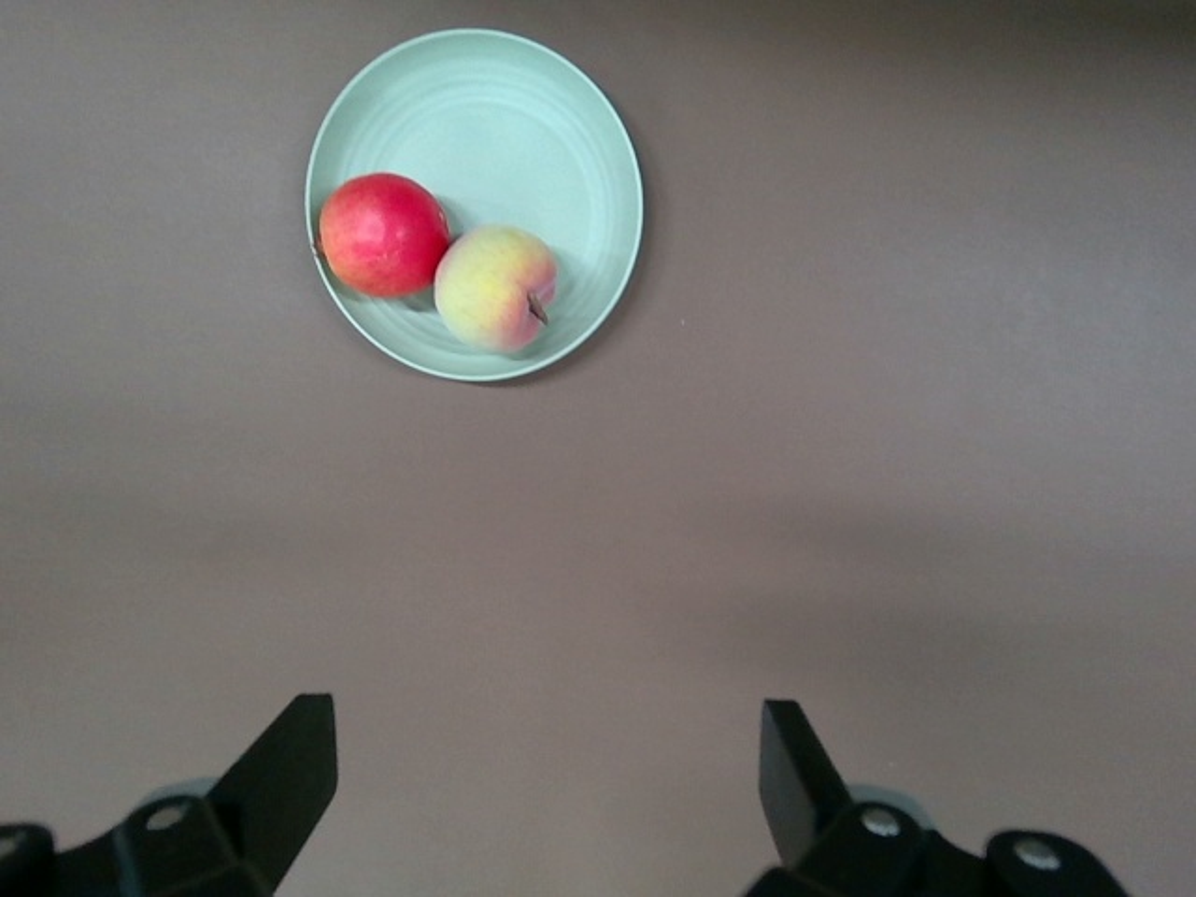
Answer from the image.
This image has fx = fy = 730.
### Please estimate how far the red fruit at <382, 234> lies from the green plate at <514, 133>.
about 4.9 inches

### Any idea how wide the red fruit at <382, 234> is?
about 3.0 inches

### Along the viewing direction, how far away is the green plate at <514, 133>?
about 19.4 inches

